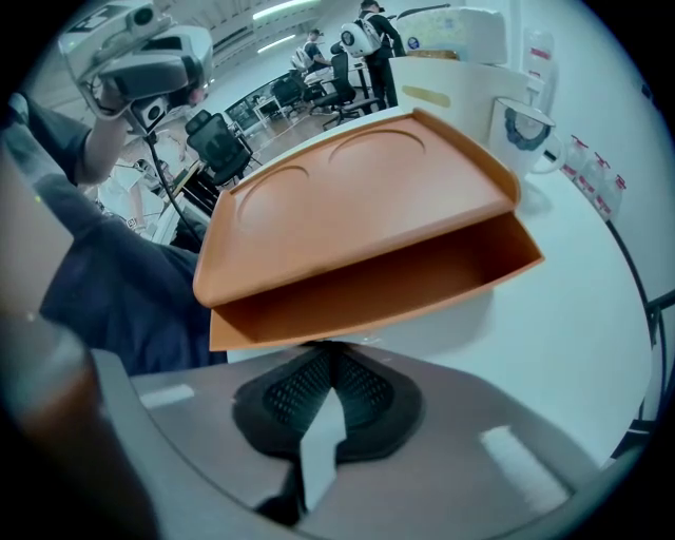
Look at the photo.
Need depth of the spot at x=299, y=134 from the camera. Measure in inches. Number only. 99.6
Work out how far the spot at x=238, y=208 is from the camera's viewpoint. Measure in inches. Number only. 6.0
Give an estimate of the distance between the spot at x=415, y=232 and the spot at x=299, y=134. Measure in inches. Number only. 141.8
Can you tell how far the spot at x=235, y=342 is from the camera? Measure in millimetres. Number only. 139
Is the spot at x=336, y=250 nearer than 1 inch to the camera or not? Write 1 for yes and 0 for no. 0
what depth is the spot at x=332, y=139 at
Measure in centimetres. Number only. 14.2
